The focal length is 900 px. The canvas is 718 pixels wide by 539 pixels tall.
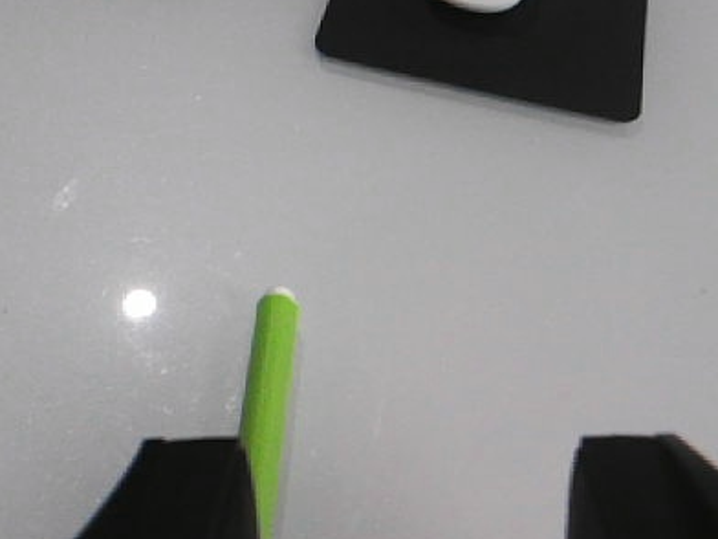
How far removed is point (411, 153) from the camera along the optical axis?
0.413m

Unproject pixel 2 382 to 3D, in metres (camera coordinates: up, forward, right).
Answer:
(-0.041, 0.334, -0.129)

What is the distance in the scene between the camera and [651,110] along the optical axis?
443 millimetres

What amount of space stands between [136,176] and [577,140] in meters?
0.204

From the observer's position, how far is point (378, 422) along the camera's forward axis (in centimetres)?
33.7

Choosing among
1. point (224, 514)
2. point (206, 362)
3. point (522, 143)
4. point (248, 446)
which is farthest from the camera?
point (522, 143)

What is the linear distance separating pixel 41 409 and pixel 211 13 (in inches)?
8.63

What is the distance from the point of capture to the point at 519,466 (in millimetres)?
333

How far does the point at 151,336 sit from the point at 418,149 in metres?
0.150

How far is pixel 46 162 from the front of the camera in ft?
1.282

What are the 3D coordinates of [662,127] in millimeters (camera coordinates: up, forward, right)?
(70, 438, 148)

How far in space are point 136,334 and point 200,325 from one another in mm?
24

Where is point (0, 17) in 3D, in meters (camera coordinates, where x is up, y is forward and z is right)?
(0.119, 0.436, -0.169)

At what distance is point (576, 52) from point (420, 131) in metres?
0.102

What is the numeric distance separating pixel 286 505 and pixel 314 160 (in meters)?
0.158

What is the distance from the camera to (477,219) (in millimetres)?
396

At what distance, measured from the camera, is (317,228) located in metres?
0.385

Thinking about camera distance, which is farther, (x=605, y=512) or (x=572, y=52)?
(x=572, y=52)

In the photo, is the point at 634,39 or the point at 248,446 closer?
the point at 248,446

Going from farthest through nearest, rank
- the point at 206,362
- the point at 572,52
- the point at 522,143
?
the point at 572,52 → the point at 522,143 → the point at 206,362

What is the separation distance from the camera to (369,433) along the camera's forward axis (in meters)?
0.335

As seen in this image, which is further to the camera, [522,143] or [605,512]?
[522,143]

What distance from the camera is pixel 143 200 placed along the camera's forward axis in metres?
0.384
